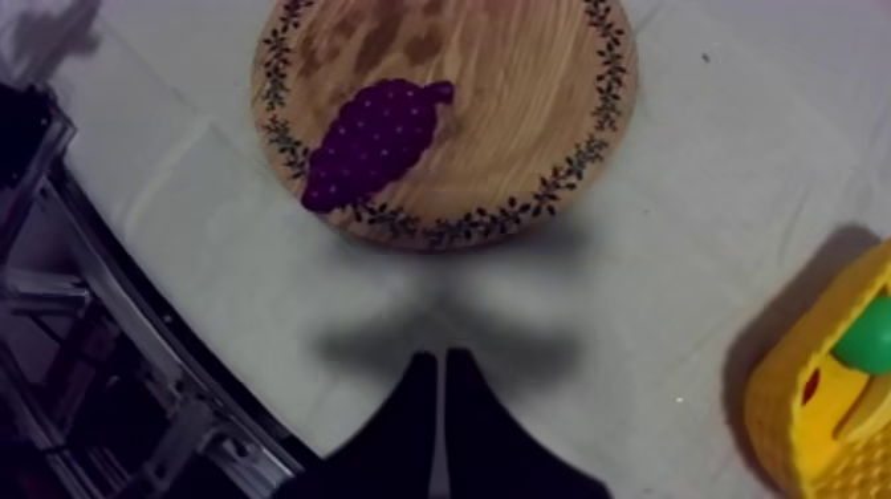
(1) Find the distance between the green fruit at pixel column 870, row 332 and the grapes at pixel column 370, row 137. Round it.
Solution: The straight-line distance between the green fruit and the grapes is 15 in.
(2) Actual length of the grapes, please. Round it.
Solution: The longest side of the grapes is approximately 4 in.
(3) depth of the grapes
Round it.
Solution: Relative to the camera, the grapes sit at a depth of 13 in.
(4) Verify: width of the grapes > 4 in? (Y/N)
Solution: N
